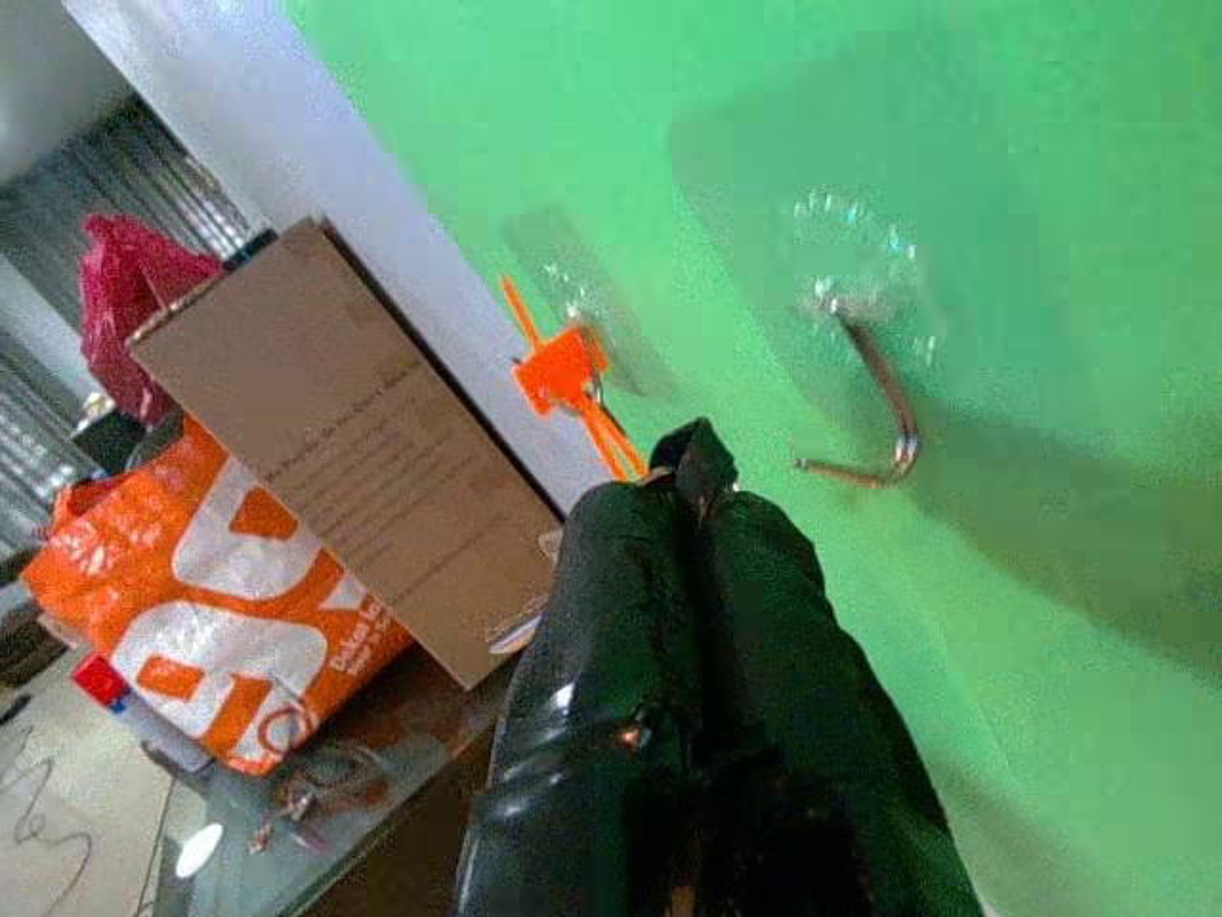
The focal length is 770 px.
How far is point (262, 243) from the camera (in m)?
0.585
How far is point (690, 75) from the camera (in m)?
0.096
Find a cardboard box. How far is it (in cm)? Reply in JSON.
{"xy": [287, 354], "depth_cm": 57.4}
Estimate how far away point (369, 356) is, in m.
0.590
